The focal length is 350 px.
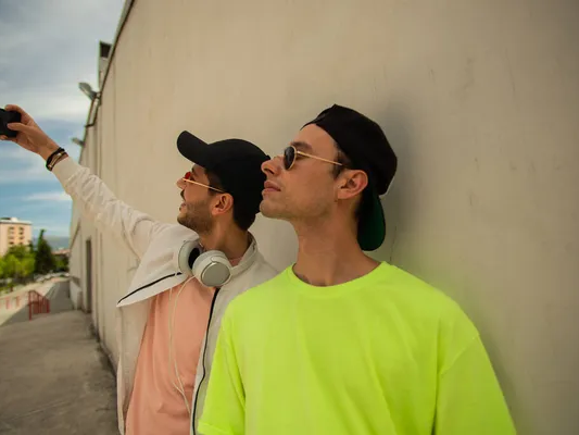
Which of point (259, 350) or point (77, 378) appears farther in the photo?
point (77, 378)

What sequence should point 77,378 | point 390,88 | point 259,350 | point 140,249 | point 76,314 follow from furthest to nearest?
point 76,314, point 77,378, point 140,249, point 390,88, point 259,350

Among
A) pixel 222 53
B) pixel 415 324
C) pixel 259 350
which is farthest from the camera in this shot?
pixel 222 53

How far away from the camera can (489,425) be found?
81cm

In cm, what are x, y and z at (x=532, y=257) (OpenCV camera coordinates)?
(63, 10, 92)

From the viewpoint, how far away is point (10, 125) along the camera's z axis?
80.8 inches

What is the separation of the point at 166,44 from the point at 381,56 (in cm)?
344

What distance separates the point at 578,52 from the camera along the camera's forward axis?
32.3 inches

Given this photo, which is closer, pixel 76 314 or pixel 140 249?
pixel 140 249

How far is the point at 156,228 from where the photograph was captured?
6.98 feet

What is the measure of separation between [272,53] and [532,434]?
207 cm

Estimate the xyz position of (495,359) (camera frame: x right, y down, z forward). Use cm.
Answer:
(59, 41, 101)

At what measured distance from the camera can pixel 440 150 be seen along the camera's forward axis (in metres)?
1.16

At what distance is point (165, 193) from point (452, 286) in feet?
10.5

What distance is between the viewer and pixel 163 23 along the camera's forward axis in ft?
13.3

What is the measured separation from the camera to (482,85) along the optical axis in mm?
1019

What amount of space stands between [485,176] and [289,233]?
1069 millimetres

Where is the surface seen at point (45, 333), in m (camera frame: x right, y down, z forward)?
(-7.28, 3.45, 10.50)

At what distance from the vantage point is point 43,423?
453 centimetres

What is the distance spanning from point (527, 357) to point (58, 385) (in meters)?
7.03

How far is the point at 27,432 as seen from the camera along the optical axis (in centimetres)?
435

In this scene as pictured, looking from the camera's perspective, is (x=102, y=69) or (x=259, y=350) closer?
(x=259, y=350)

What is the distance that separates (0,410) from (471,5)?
22.9 feet
